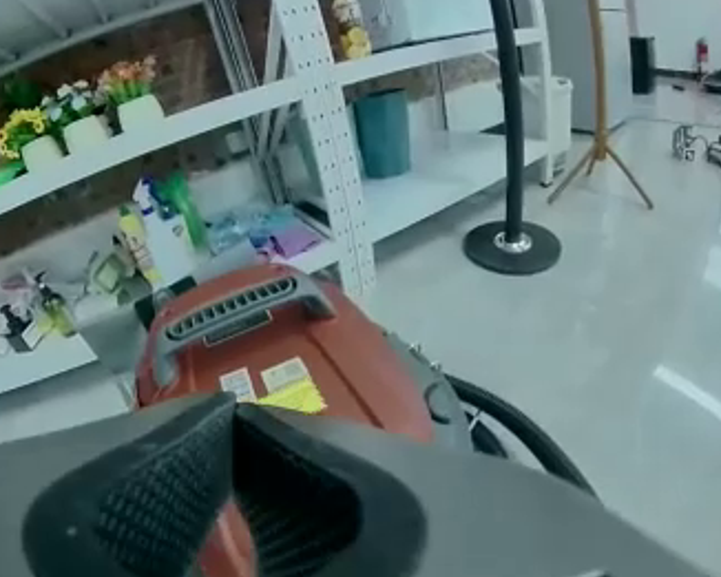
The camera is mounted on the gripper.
1. Work out how far the spot at pixel (273,392) is from the camera's viewpoint. Answer in a sentence.
It's about 22.0cm away.
2. Which has the larger distance to the camera, the spot at pixel (396,328) or the spot at pixel (474,184)? Answer in a sentence.
I'd go with the spot at pixel (474,184).
3. Is the spot at pixel (372,270) further away from the camera than the spot at pixel (485,321)? Yes or no?
Yes.
4. How far from the spot at pixel (372,270) is the spot at pixel (381,299)? Tell me briefly.
approx 8.7cm
